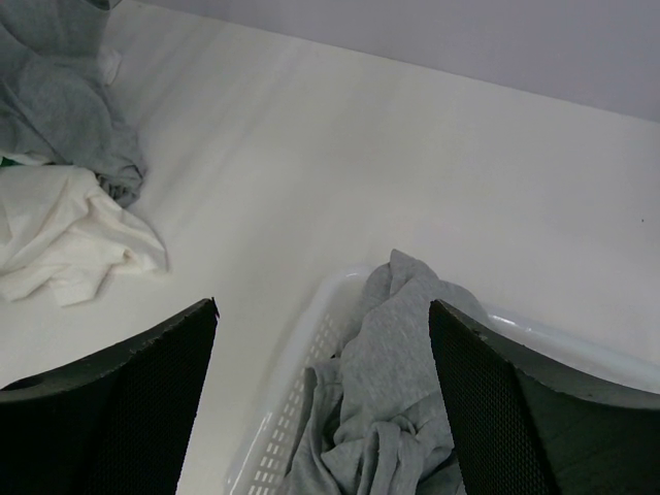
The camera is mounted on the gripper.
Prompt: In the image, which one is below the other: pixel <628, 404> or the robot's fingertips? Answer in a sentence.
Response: Pixel <628, 404> appears below the robot's fingertips in the image.

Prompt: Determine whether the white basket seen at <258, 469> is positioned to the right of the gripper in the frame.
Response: nope

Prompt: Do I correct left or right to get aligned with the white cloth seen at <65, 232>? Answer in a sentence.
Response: Relative to my fingers, the white cloth seen at <65, 232> is on my left.

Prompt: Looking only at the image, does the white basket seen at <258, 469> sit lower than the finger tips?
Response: Yep.

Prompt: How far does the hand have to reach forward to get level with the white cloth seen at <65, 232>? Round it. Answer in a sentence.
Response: The forward distance from the fingertips along the gripper's pointing direction to the white cloth seen at <65, 232> is 9 in.

